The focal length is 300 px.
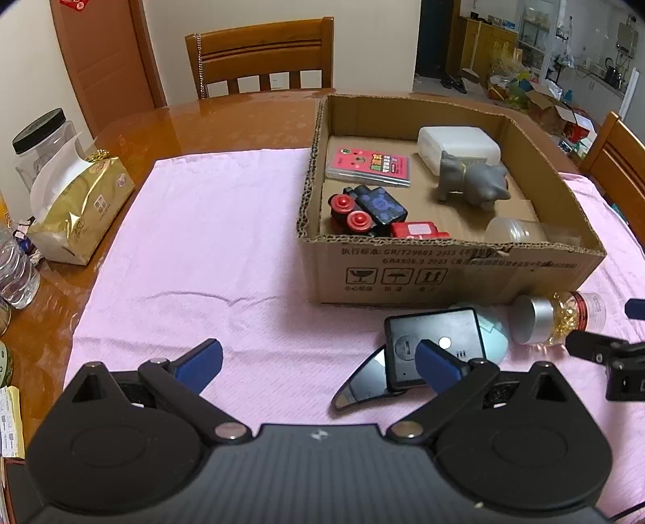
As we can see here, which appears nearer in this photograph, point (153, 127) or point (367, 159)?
point (367, 159)

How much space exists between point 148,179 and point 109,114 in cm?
146.7

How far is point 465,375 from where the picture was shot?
90mm

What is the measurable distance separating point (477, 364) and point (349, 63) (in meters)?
2.110

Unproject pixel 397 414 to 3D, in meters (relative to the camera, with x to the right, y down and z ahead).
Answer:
(0.053, 0.097, 0.180)

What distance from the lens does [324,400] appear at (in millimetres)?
189

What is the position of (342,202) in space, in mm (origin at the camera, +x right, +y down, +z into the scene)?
(19, -54, 234)

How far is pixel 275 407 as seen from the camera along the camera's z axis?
0.186 m

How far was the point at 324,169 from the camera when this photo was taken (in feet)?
0.983

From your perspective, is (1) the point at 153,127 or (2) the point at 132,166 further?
(1) the point at 153,127

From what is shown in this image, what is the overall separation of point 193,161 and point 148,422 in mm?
381

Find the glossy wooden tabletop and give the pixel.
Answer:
(210, 125)

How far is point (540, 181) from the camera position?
254 millimetres

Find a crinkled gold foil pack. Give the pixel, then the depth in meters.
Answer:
(82, 205), 0.249 meters

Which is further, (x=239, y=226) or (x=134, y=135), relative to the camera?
(x=134, y=135)

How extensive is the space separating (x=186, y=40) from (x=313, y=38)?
1.087 feet

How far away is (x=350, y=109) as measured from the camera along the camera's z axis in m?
0.330

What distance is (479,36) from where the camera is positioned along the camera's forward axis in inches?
87.35

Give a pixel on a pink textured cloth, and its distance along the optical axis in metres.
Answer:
[210,241], 0.275 metres

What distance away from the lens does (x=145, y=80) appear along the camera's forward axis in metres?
1.480
